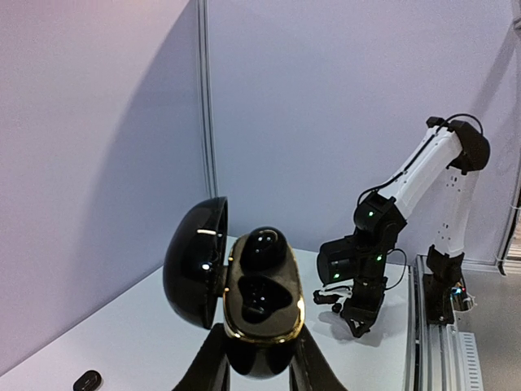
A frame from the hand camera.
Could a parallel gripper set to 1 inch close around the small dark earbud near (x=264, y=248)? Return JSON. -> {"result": true}
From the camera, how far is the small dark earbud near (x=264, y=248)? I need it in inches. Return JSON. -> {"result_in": 3.5}
